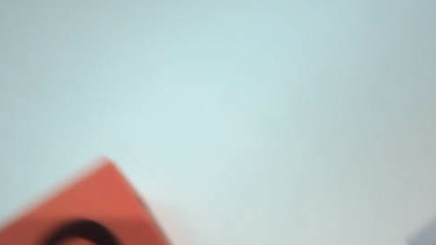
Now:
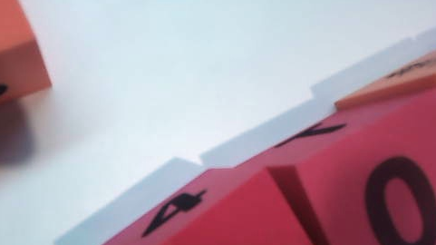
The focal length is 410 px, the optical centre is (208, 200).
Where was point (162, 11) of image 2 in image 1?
[268, 211]
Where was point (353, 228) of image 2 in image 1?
out of view
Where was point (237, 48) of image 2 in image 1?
[332, 224]
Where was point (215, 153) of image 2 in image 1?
out of view
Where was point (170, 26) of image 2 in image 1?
[276, 221]
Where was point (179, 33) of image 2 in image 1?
[283, 224]
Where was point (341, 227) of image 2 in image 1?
out of view
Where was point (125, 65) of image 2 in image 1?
out of view
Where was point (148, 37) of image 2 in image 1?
[260, 233]
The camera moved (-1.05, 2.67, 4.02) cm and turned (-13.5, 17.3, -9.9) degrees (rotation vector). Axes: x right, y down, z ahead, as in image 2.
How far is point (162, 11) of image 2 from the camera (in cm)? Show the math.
Match in image 1: (268, 211)
Lens distortion: small
With the camera's turn undone = (268, 211) rotated by (13.5, -17.3, 9.9) degrees = (149, 112)
Parallax in y = 112 - 11 = 101 px
Pixels from centre = 112 - 200 = -88 px
Depth = (focal length × move down - pixels from centre × move ahead) / parallax = (410 × 2.67 - (-88) × 4.02) / 101 = (1094.7 - (-353.76)) / 101 = 1448.46 / 101 = 14.3 cm
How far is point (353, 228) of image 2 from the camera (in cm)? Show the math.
Match in image 1: out of view, so can't triangulate
Depth by eye ≈ 11.3 cm
